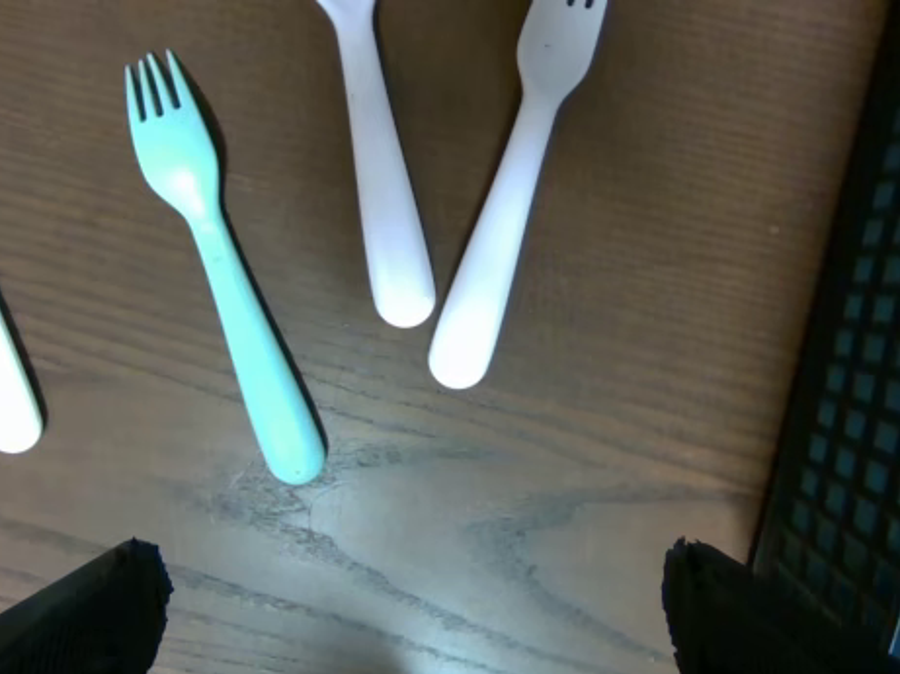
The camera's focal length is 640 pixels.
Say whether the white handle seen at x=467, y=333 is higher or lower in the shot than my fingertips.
Higher.
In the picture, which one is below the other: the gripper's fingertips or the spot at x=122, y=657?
The spot at x=122, y=657.
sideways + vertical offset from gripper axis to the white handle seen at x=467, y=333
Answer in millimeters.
21 millimeters to the right; 22 millimeters down.
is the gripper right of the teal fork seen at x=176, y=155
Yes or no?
Yes.
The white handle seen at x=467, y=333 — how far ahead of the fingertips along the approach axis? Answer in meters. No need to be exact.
0.14 meters.
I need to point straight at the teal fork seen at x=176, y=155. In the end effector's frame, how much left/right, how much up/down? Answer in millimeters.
78 millimeters to the left; 38 millimeters up.
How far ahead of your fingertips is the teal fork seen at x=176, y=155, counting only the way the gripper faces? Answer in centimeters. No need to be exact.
15 centimeters.
